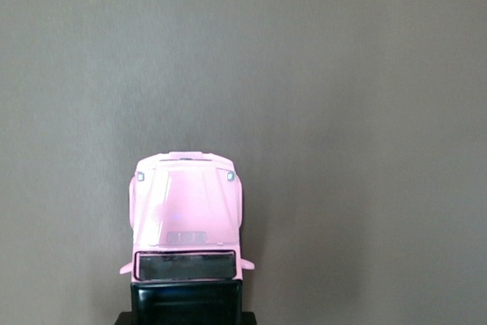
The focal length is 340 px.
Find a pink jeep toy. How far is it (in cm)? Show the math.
Pixel: (184, 194)
Edges: (185, 152), (187, 279)
Apparent size = √((187 − 185)² + (279 − 152)²) = 127 px
True size ≈ 5.2 cm
Distance from the camera = focal length × true size / apparent size = 340 × 5.2 / 127 = 13.9 cm
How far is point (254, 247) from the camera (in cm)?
17.9
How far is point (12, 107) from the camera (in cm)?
17.3
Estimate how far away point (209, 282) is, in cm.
12.9
